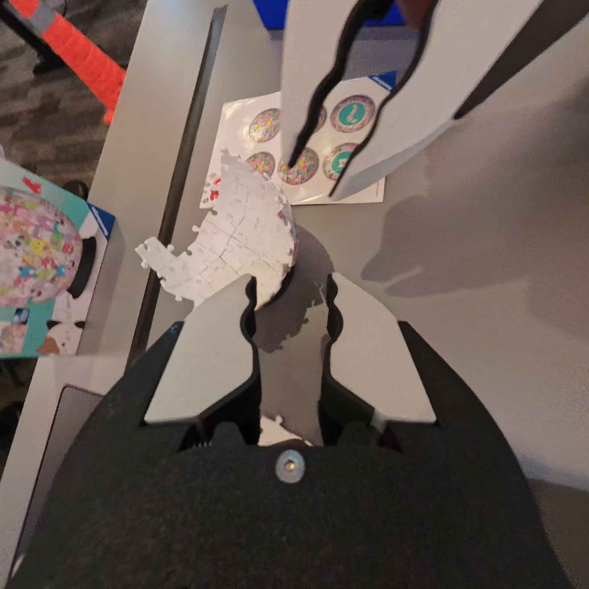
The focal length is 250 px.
Question: What is the depth value of the grey table near column 478, row 255?
a) 32.0cm
b) 19.8cm
Answer: b)

Question: The half-built puzzle ball near column 245, row 242 is how far from the camera?
a) 23.6cm
b) 13.0cm
Answer: a)

Question: Depth reading at the surface at column 311, row 202?
a) 52.0cm
b) 25.3cm
Answer: b)

